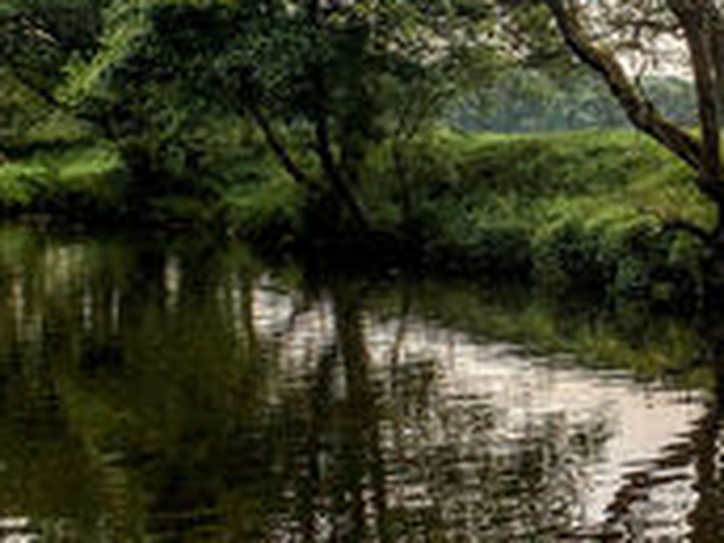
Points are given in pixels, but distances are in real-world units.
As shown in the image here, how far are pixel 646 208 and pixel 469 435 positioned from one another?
1347 centimetres

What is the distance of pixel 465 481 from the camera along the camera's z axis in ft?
39.8

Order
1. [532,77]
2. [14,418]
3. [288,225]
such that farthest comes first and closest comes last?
[288,225] → [532,77] → [14,418]

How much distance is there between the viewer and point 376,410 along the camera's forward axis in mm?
15859

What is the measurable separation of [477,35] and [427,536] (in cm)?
2126

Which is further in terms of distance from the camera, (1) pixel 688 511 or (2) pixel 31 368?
(2) pixel 31 368

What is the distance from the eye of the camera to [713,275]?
24.4m

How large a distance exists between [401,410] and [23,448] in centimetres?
397

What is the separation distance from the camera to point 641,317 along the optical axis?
78.4 feet

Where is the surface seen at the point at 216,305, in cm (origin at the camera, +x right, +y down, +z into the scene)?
(-263, 63, 2722)

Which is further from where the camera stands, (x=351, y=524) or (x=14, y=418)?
(x=14, y=418)

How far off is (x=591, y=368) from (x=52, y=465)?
774 cm

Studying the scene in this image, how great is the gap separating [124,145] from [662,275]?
87.5ft

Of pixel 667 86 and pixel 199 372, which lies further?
pixel 667 86

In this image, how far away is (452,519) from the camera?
35.5 ft

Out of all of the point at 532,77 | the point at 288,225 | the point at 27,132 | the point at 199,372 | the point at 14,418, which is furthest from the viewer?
the point at 27,132

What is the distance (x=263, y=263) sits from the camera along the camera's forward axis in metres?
36.5

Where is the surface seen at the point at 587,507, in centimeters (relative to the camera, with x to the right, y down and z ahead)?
(183, 193, 1096)

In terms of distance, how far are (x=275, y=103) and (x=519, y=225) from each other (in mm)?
7518

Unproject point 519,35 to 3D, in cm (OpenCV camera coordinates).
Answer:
(302, -454, 2585)

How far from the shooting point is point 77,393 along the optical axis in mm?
17532

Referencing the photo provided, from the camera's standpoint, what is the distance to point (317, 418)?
15.4m

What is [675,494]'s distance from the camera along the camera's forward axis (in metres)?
11.1
